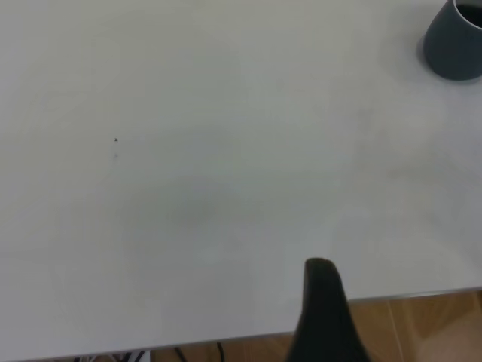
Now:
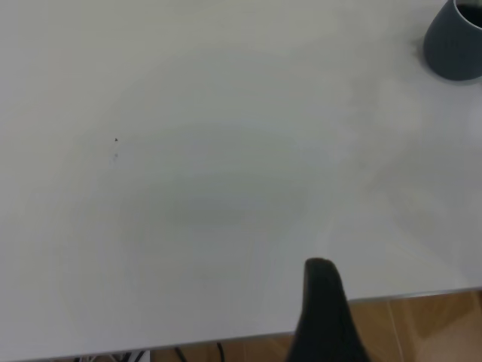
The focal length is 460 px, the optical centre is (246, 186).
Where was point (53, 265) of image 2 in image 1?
[53, 265]
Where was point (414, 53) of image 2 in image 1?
[414, 53]
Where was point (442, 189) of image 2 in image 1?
[442, 189]
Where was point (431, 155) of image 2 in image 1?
[431, 155]
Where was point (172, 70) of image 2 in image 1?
[172, 70]
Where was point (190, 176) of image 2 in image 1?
[190, 177]
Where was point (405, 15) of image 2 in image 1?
[405, 15]
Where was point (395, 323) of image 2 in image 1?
[395, 323]
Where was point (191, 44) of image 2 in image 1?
[191, 45]
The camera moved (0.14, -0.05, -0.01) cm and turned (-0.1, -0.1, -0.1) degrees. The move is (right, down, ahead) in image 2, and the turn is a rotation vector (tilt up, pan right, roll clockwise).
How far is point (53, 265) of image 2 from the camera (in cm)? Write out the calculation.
In image 1: (53, 265)
Lens distortion: small
Without the rotation = (53, 265) rotated by (0.1, 0.1, 0.1) degrees = (54, 264)
Shift in x = 54 − 53 = 1 px, too small to triangulate
Estimated depth ≈ 47.7 cm
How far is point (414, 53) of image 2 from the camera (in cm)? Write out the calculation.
In image 1: (414, 53)
Lens distortion: small
Without the rotation = (414, 53) rotated by (0.1, 0.1, 0.1) degrees = (415, 52)
Shift in x = 415 − 414 = 1 px, too small to triangulate
Estimated depth ≈ 60.9 cm
